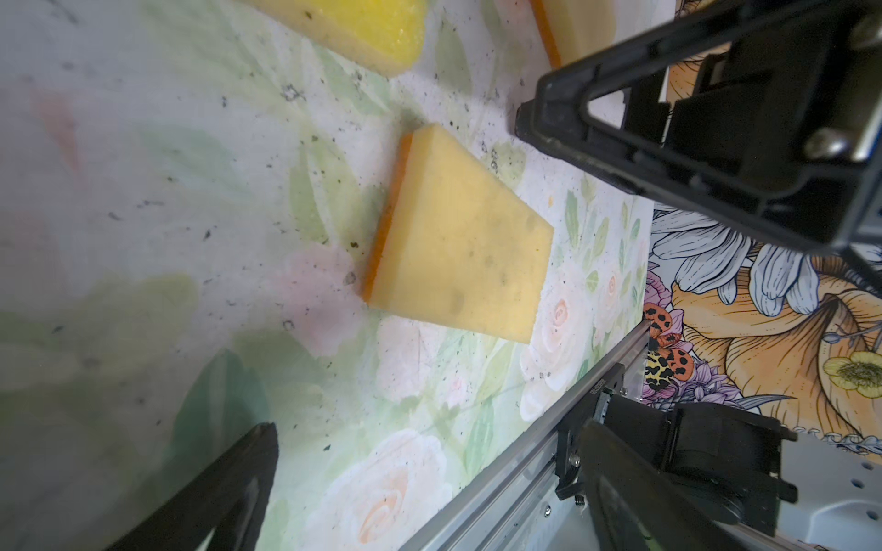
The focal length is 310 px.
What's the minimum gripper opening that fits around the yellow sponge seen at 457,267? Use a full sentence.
In reality, the yellow sponge seen at 457,267 is 68 mm wide.
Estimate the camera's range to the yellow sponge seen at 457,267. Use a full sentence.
The camera depth at the yellow sponge seen at 457,267 is 133 mm.
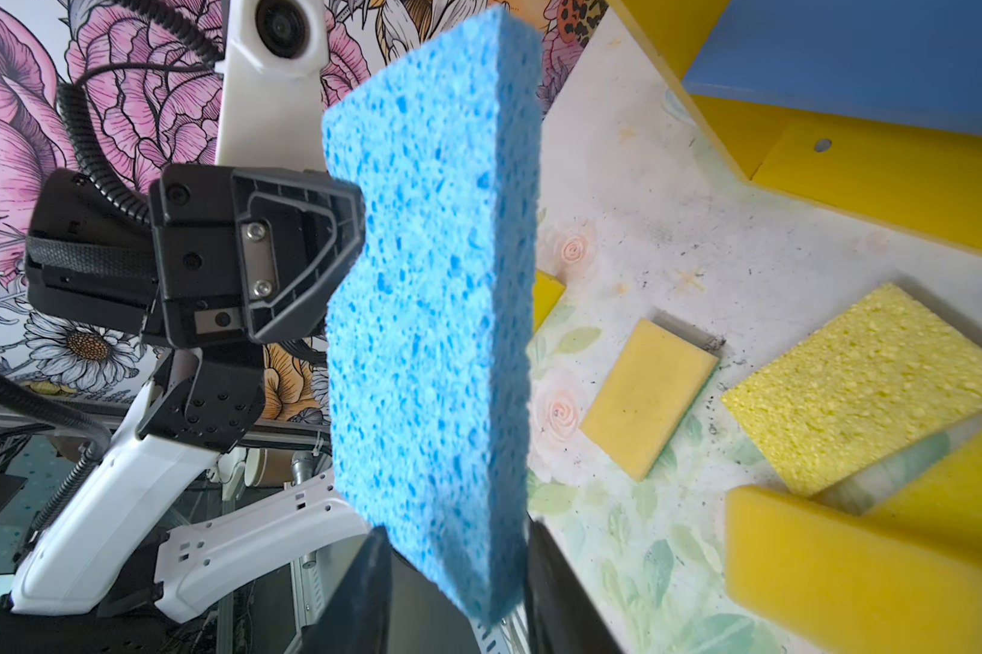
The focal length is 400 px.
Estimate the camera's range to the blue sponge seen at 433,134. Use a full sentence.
The camera depth at the blue sponge seen at 433,134 is 89 mm.
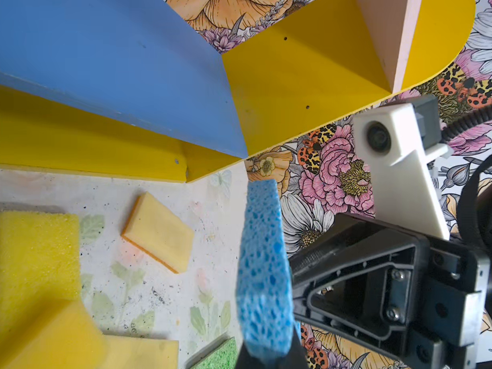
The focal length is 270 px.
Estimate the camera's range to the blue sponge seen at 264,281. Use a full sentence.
The camera depth at the blue sponge seen at 264,281 is 69 mm.
